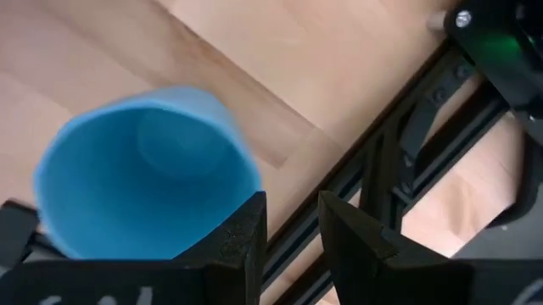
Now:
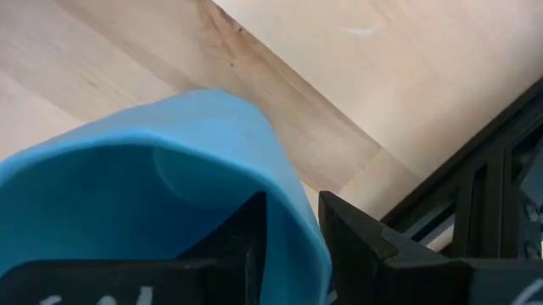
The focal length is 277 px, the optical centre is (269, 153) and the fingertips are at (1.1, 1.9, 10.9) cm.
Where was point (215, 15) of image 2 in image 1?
[182, 30]
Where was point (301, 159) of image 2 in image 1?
[255, 137]
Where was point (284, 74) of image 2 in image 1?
[236, 72]
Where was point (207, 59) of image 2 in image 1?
[177, 62]
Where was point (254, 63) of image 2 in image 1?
[213, 65]
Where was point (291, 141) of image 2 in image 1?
[245, 123]
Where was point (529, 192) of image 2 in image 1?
[406, 147]
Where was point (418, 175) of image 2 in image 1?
[343, 146]
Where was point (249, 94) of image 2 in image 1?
[210, 87]
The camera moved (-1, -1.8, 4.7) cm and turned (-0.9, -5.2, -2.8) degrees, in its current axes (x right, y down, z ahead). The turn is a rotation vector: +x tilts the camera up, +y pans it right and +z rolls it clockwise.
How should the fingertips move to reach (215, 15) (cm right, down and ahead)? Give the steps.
Same point in image 1: (182, 30)
Lens distortion: small
With the camera's turn undone = (182, 30) rotated by (0.9, 5.2, 2.8) degrees = (214, 24)
Shift in y = 24 - 15 = 9 px, too small to triangulate
Depth by eye ≈ 12.8 cm
Right of the camera = (x - centre x) × depth / focal length = (215 - 269) × 12.8 / 277 = -2.5 cm
Down from the camera = (y - centre y) × depth / focal length = (15 - 153) × 12.8 / 277 = -6.4 cm
From the fingertips = (right, down, depth) - fingertips = (-2.5, -6.4, 12.8) - (1.1, 1.9, 10.9) = (-3.6, -8.3, 1.9) cm
Is that point where the fingertips would close? no
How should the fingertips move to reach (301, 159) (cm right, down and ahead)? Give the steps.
Same point in image 1: (255, 137)
Lens distortion: small
With the camera's turn undone = (255, 137) rotated by (0.9, 5.2, 2.8) degrees = (281, 133)
Shift in y = 133 - 159 = -26 px
Pixels from centre = 133 - 153 = -20 px
Depth = (focal length × move down - pixels from centre × move ahead) / shift = (277 × (-1.8) - (-20) × 4.7) / (-26) = (-498.6 - (-94)) / (-26) = -404.6 / (-26) = 15.6 cm
Right of the camera = (x - centre x) × depth / focal length = (301 - 269) × 15.6 / 277 = 1.8 cm
Down from the camera = (y - centre y) × depth / focal length = (159 - 153) × 15.6 / 277 = 0.3 cm
From the fingertips = (right, down, depth) - fingertips = (1.8, 0.3, 15.6) - (1.1, 1.9, 10.9) = (0.7, -1.6, 4.7) cm
Is that point where the fingertips would close? no
